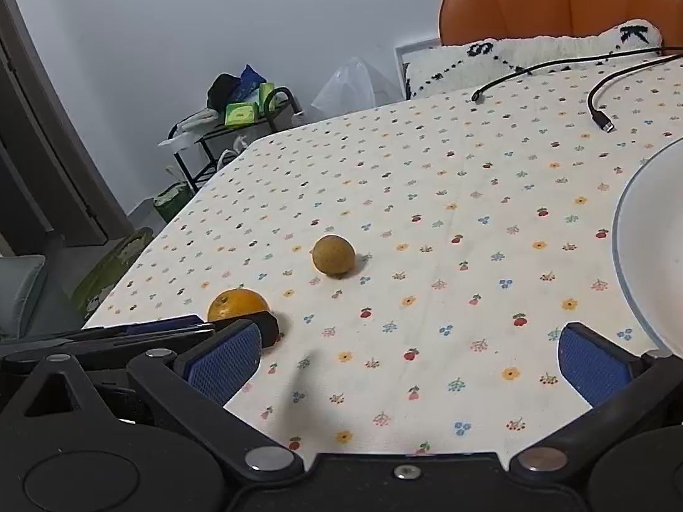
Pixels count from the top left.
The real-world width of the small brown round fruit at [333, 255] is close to 2.8 cm.
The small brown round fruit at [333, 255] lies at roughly 29.1 cm from the camera.
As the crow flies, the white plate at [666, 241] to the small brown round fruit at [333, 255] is 19.5 cm.
